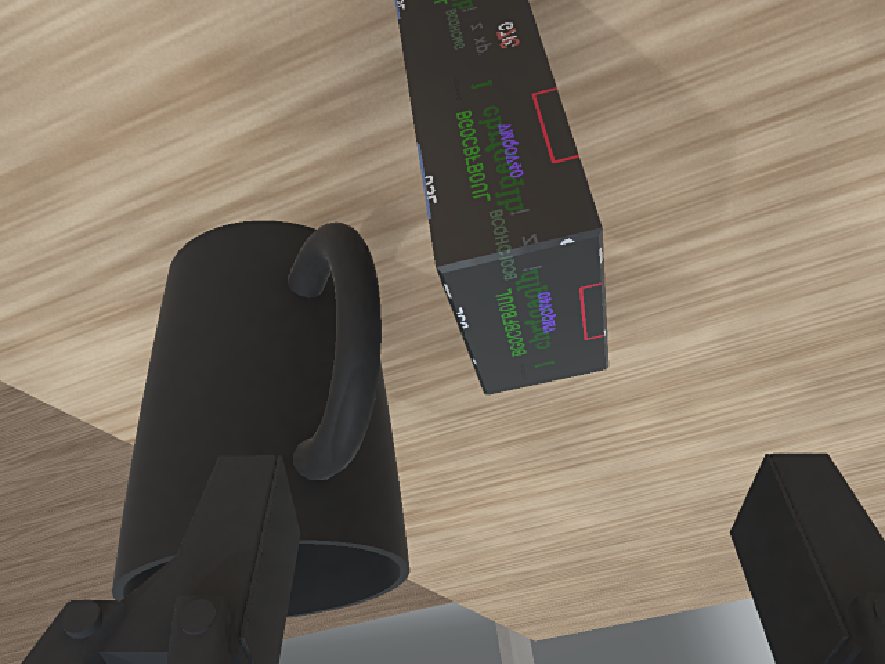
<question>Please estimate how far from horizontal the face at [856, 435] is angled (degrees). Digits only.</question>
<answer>0</answer>
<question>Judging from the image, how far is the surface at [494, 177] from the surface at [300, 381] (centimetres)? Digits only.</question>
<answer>8.4</answer>
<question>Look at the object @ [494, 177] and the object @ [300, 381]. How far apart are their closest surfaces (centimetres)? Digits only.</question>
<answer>1.8</answer>
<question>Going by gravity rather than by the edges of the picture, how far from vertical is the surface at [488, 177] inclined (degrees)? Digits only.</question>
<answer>0</answer>
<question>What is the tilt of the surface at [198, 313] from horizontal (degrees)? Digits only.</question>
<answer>86</answer>
